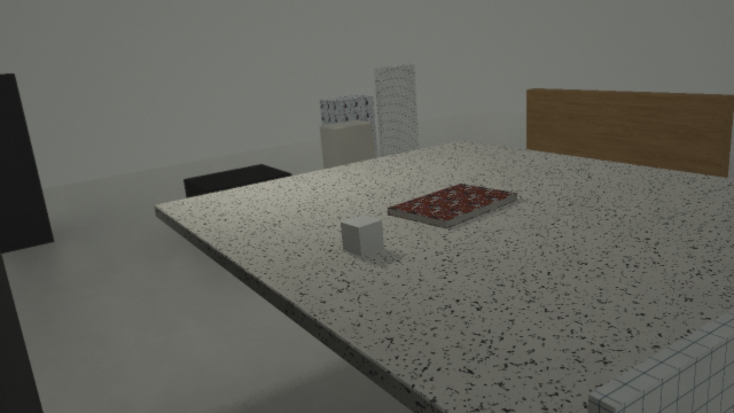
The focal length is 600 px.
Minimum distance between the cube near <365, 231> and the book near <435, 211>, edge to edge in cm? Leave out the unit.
13.3
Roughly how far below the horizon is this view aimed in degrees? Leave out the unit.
16
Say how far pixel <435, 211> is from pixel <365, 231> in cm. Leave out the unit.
20.8
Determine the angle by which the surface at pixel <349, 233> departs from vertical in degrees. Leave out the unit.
0
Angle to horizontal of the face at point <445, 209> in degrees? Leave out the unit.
0
